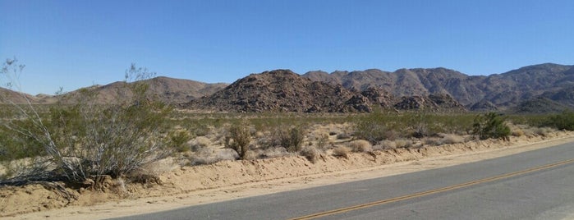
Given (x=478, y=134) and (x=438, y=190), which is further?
(x=478, y=134)

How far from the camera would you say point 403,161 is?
69.4 ft

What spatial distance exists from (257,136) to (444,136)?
13737 mm

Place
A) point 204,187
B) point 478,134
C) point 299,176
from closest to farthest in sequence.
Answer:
point 204,187 < point 299,176 < point 478,134

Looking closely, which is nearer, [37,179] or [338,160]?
[37,179]

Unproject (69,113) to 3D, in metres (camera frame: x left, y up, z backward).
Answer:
(6.16, -0.10, -11.98)

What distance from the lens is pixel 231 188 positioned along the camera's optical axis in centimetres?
1379

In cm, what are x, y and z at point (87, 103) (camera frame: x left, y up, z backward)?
(583, 18, -1238)

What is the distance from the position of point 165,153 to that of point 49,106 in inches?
142

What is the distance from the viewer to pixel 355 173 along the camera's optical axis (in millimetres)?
16922

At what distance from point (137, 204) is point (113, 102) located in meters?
3.63

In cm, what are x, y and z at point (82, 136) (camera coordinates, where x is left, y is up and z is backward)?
(587, -77, -1216)

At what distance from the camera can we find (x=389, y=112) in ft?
113

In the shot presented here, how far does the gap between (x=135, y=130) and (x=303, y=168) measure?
7294 millimetres

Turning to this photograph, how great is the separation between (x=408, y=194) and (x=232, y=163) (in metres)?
7.10

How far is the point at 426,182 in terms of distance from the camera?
13.5 meters

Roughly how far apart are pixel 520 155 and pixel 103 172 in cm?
1970

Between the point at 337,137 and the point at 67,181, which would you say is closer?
the point at 67,181

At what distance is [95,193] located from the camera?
1173 cm

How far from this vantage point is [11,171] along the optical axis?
11172 millimetres

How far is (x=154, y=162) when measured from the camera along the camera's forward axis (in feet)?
45.6

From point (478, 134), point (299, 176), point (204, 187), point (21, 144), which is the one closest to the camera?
point (21, 144)

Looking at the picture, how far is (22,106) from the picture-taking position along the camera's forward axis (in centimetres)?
1240
